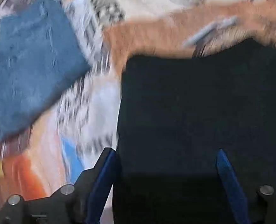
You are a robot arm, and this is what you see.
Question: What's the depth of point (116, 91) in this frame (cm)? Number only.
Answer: 21.8

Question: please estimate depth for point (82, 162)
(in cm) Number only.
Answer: 19.0

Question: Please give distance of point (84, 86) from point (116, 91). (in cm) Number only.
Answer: 7.0

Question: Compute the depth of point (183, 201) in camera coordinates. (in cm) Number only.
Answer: 12.4

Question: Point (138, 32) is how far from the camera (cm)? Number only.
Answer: 26.1

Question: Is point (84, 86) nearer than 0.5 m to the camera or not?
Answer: Yes

